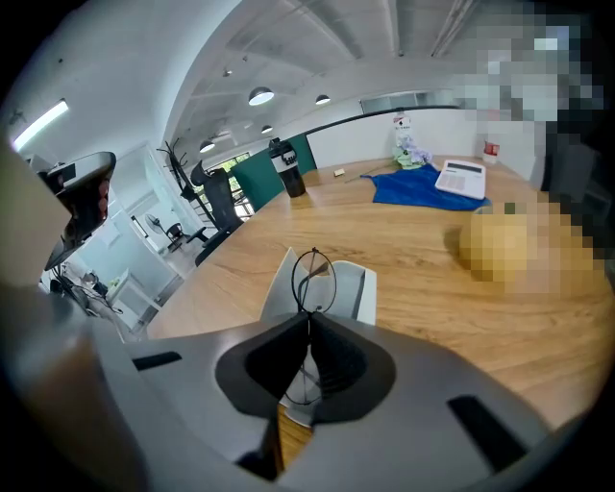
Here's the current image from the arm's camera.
Query: How far back from the lens is the point at [373, 228] in meters? Answer in JSON.
Result: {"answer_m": 0.248}
Query: How far back from the lens is the blue cloth near [424, 186] in meters? Answer in JSON.
Result: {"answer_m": 0.272}
Query: How far back from the lens is the point at [258, 285] in meters? Answer in JSON.
Result: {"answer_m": 0.231}
Query: How far back from the lens is the point at [407, 135] in meters? Answer in JSON.
Result: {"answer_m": 0.381}
Query: How far back from the lens is the point at [412, 286] in meters? Answer in JSON.
Result: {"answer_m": 0.145}
Query: How far back from the lens is the point at [334, 217] in meters? Answer in JSON.
Result: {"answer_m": 0.319}
Query: Range to the point at [321, 117] in meters? Answer in JSON.
Result: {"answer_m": 4.535}
Query: what is distance of the point at [283, 159] to the camera
Use meters. Answer in JSON.
Result: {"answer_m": 0.420}
